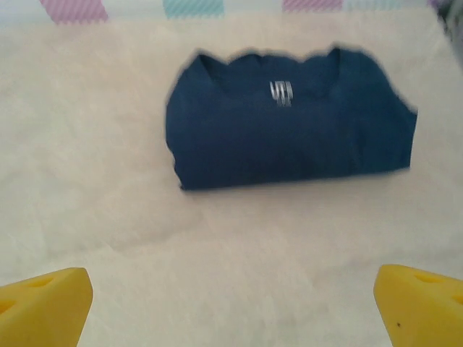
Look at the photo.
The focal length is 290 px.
- The navy t-shirt at (289, 144), length end to end? Tell me briefly.
- I'd say 0.231m.
- How far back from the lens is the navy t-shirt at (289, 144)? Tell me briefly.
- The navy t-shirt at (289, 144) sits about 0.259m away.
